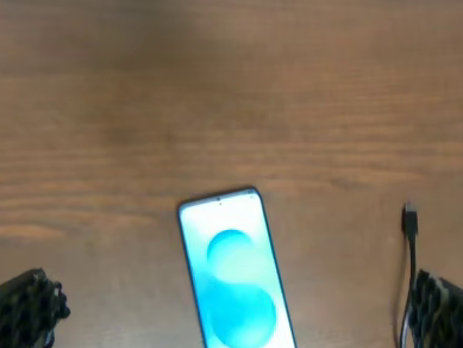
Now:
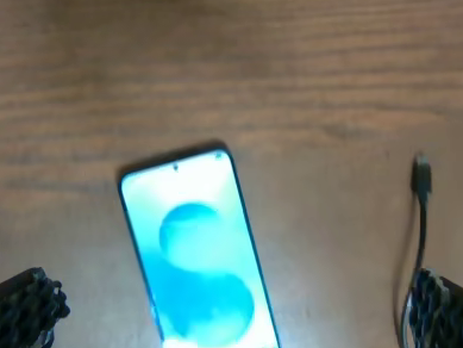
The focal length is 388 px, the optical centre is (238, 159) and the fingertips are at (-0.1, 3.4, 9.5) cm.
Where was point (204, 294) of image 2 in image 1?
[239, 304]
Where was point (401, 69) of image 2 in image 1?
[390, 140]
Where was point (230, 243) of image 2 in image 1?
[259, 264]
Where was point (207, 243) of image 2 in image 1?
[242, 262]
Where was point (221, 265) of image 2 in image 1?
[252, 280]
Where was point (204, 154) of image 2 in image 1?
[241, 193]
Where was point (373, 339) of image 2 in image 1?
out of view
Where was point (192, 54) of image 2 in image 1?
[233, 124]
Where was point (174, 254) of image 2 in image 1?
[217, 269]
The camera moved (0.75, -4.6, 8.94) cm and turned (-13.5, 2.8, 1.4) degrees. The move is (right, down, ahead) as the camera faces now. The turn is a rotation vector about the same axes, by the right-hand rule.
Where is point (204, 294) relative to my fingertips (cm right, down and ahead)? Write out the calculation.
Same point in image 1: (239, 304)
Lens distortion: small
Corrected for the turn = (239, 304) rotated by (13.5, -2.8, -1.4) degrees = (223, 207)
Parallax in y = 207 - 294 = -87 px
Pixels from centre = 207 - 159 = 48 px
Depth = (focal length · move down - pixels from centre · move ahead) / parallax = (388 · (-4.6) - 48 · 8.94) / (-87) = (-1784.8 - 429.12) / (-87) = -2213.92 / (-87) = 25.4 cm
Right of the camera = (x - centre x) · depth / focal length = (204 - 238) · 25.4 / 388 = -2.2 cm
Down from the camera = (y - centre y) · depth / focal length = (294 - 159) · 25.4 / 388 = 8.8 cm
Offset = (right, down, depth) - fingertips = (-2.2, 8.8, 25.4) - (-0.1, 3.4, 9.5) = (-2.1, 5.4, 15.9) cm
Is that point where the fingertips would close? no
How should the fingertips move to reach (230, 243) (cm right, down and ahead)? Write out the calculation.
Same point in image 1: (259, 264)
Lens distortion: small
Corrected for the turn = (259, 264) rotated by (13.5, -2.8, -1.4) degrees = (241, 170)
Parallax in y = 170 - 243 = -73 px
Pixels from centre = 170 - 159 = 11 px
Depth = (focal length · move down - pixels from centre · move ahead) / parallax = (388 · (-4.6) - 11 · 8.94) / (-73) = (-1784.8 - 98.34) / (-73) = -1883.14 / (-73) = 25.8 cm
Right of the camera = (x - centre x) · depth / focal length = (230 - 238) · 25.8 / 388 = -0.5 cm
Down from the camera = (y - centre y) · depth / focal length = (243 - 159) · 25.8 / 388 = 5.6 cm
Offset = (right, down, depth) - fingertips = (-0.5, 5.6, 25.8) - (-0.1, 3.4, 9.5) = (-0.4, 2.2, 16.3) cm
Is that point where the fingertips would close? no
